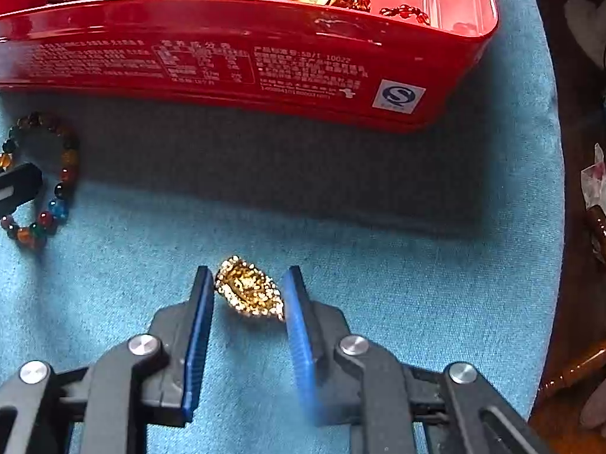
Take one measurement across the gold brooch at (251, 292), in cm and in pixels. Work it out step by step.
Real size ≈ 1.7 cm
Edge pixels: (237, 311), (266, 274)
Size in the image = √((266 − 237)² + (311 − 274)²) = 47 px
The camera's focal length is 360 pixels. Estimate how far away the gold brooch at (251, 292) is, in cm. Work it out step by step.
Distance from the camera = focal length × real size ÷ size in the image = 360 × 1.7 ÷ 47 = 13.0 cm
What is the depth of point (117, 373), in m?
0.067
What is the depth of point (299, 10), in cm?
8.2
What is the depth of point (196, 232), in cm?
14.1
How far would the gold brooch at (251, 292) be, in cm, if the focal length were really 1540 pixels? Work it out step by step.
Distance from the camera = focal length × real size ÷ size in the image = 1540 × 1.7 ÷ 47 = 55.7 cm
